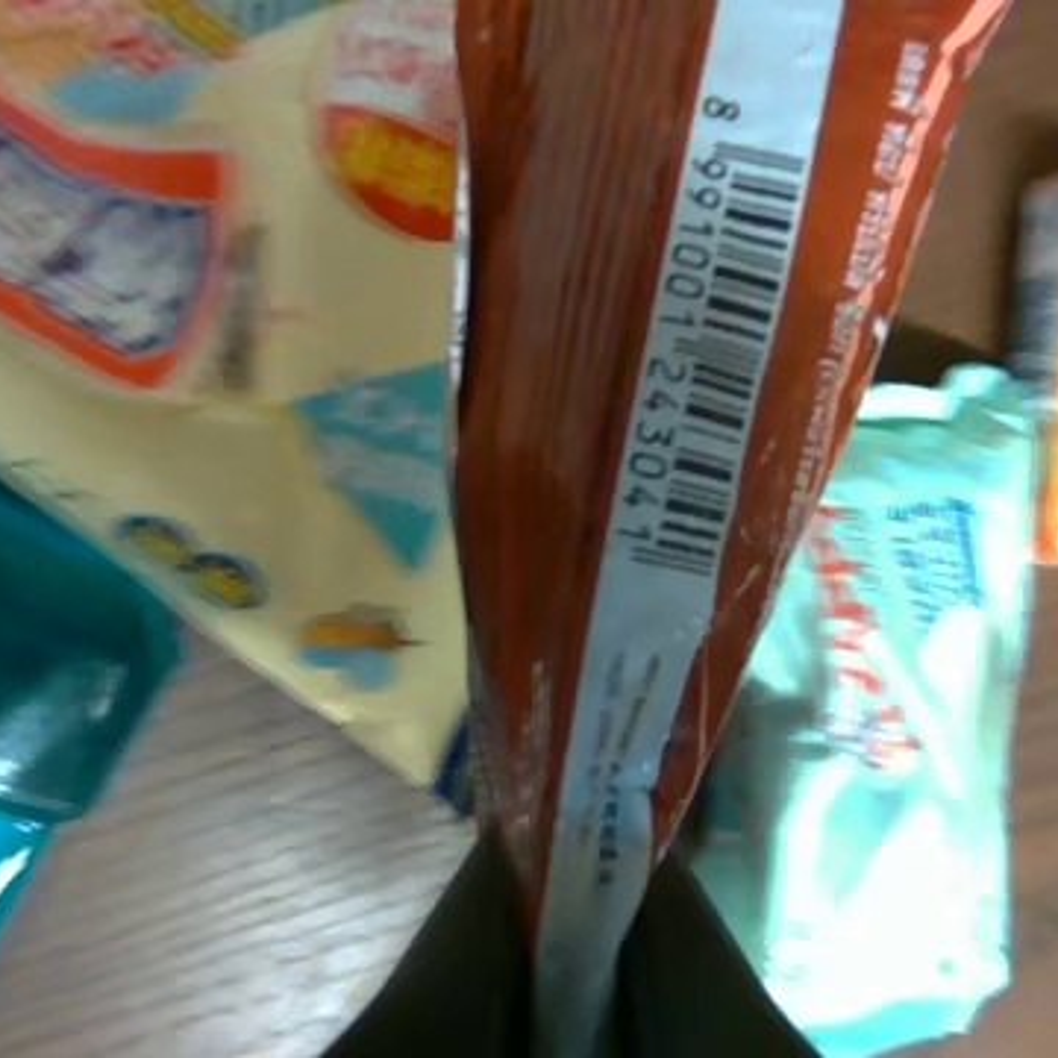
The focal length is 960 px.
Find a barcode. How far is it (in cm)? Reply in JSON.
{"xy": [718, 348], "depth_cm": 6.5}
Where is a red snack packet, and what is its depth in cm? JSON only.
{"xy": [706, 136], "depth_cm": 6.4}
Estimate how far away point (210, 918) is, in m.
0.166
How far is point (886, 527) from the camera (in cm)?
14.2
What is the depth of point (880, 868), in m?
0.138
